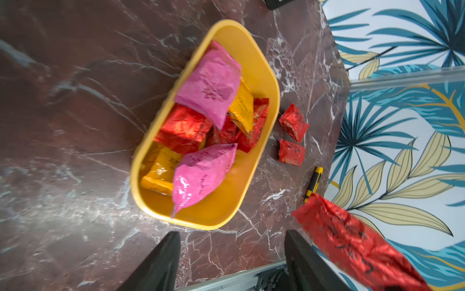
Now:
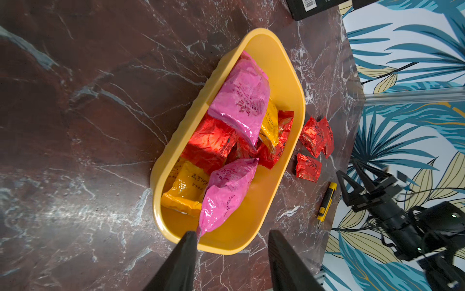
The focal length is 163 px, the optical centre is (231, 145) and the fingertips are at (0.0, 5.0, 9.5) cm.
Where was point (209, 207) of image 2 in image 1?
[182, 184]
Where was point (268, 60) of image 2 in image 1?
[241, 50]
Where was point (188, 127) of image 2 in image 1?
[159, 114]
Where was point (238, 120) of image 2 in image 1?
[204, 106]
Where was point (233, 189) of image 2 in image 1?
[205, 169]
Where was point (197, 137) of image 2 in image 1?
[171, 124]
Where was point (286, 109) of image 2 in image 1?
[262, 97]
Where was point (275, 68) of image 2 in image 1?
[248, 58]
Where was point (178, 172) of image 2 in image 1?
[156, 157]
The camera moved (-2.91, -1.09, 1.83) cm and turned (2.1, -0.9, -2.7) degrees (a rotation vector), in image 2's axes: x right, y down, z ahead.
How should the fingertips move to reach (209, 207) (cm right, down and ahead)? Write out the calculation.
Same point in image 1: (182, 184)
Lens distortion: small
Corrected for the turn = (182, 184) rotated by (-2.1, 0.9, 2.7) degrees = (182, 188)
Shift in x = 182 - 209 = -27 px
Pixels from centre = 182 - 231 = -49 px
Depth = (focal length * move right - pixels from centre * move ahead) / shift = (163 * (-2.91) - (-49) * 1.83) / (-27) = (-474.33 - (-89.67)) / (-27) = -384.66 / (-27) = 14.2 cm
Right of the camera ≈ -1.9 cm
Down from the camera ≈ 5.1 cm
From the fingertips = (right, down, depth) - fingertips = (-1.9, 5.1, 14.2) - (0.0, 5.0, 9.5) = (-1.9, 0.1, 4.7) cm
Between the fingers? no
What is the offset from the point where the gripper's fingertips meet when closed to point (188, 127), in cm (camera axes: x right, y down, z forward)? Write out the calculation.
Same point in image 1: (159, 114)
Lens distortion: small
Corrected for the turn = (159, 114) rotated by (-2.1, 0.9, 2.7) degrees = (164, 117)
Shift in x = 164 - 188 = -24 px
Pixels from centre = 164 - 231 = -67 px
Depth = (focal length * move right - pixels from centre * move ahead) / shift = (163 * (-2.91) - (-67) * 1.83) / (-24) = (-474.33 - (-122.61)) / (-24) = -351.72 / (-24) = 14.7 cm
Right of the camera = (x - centre x) * depth / focal length = (188 - 231) * 14.7 / 163 = -3.9 cm
Down from the camera = (y - centre y) * depth / focal length = (127 - 145) * 14.7 / 163 = -1.6 cm
From the fingertips = (right, down, depth) - fingertips = (-3.9, -1.6, 14.7) - (0.0, 5.0, 9.5) = (-3.9, -6.6, 5.2) cm
Between the fingers? no
